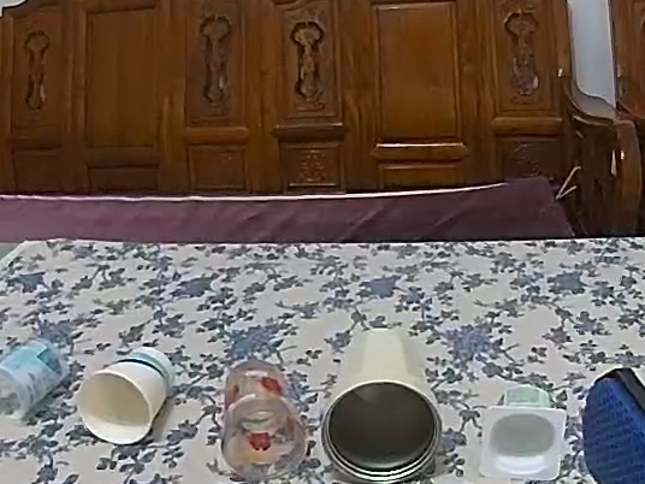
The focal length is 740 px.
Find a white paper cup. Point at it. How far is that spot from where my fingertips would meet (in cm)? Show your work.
Where the fingertips would meet: pixel (289, 376), depth: about 12.9 cm
White paper cup: pixel (117, 401), depth: about 60.5 cm
Ahead = object depth - fingertip depth = 60.5 - 12.9 = 47.6 cm
Right of the fingertips: about -14.4 cm
Down from the fingertips: about 16.0 cm
Straight-line distance = sqrt(ahead^2 + right^2 + down^2) = sqrt(47.6^2 + (-14.4)^2 + 16.0^2) = 52.2 cm
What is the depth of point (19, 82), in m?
1.848
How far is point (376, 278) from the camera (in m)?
0.917
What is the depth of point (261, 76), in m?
1.708
